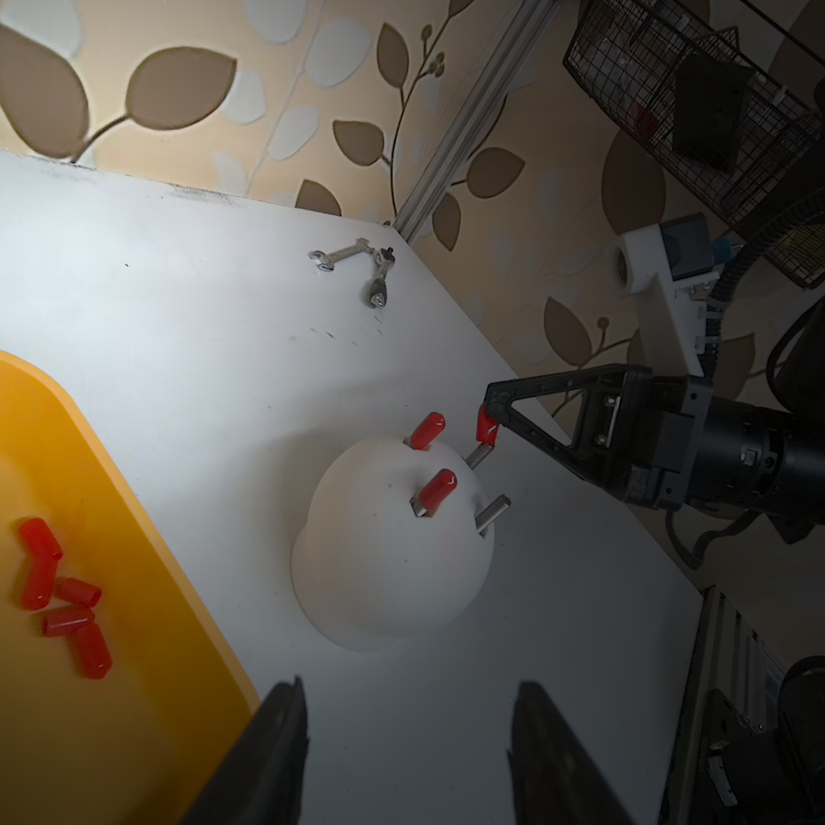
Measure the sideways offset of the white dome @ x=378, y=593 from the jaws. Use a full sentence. The horizontal offset in the image from the tool tip to the white dome @ x=378, y=593 is 0.016 m to the left.
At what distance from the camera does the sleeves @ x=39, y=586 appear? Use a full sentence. Along the camera's viewing axis, the sleeves @ x=39, y=586 is 0.226 m out.
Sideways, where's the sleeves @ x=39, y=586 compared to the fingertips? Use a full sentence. Taken left-right from the claw, the sleeves @ x=39, y=586 is located 0.174 m to the left.
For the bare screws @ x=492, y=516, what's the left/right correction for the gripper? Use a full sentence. The side-to-side move that centers the gripper on the bare screws @ x=492, y=516 is 0.046 m to the right.
